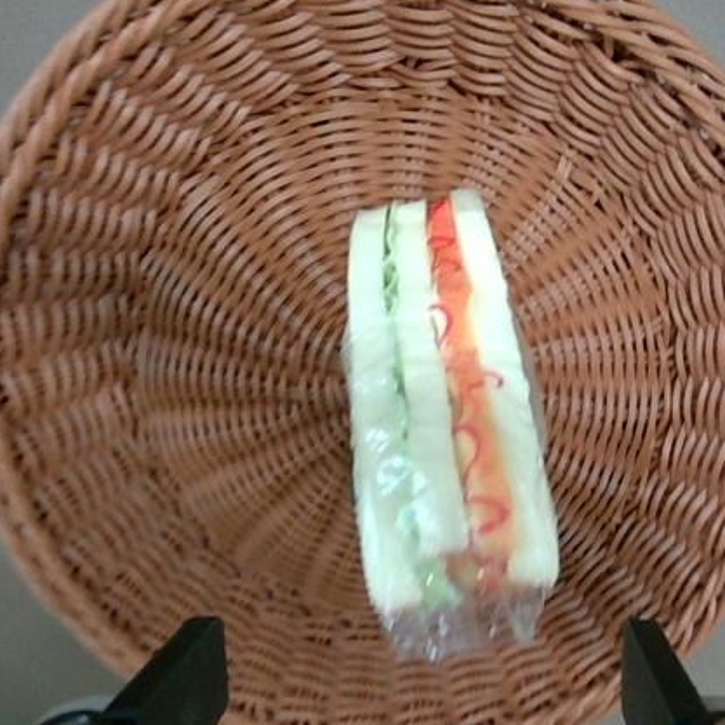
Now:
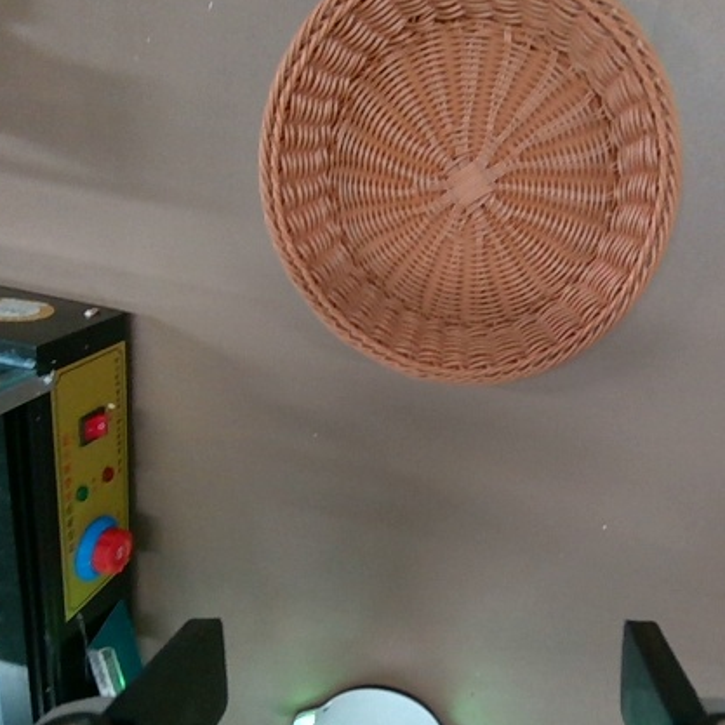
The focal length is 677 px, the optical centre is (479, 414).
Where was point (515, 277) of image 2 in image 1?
hidden
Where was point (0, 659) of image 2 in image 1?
out of view
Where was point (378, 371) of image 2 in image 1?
hidden
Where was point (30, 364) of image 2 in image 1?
out of view
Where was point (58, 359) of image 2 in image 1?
out of view
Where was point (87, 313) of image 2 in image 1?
out of view
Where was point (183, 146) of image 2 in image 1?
out of view
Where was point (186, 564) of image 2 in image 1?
out of view
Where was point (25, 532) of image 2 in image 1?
out of view
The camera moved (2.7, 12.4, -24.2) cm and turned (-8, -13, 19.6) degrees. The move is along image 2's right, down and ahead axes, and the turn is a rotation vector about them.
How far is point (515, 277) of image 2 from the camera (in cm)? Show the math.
Match in image 1: hidden, so can't triangulate
Depth ≈ 52.7 cm
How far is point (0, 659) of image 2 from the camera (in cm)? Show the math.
Match in image 1: out of view, so can't triangulate
Depth ≈ 57.0 cm
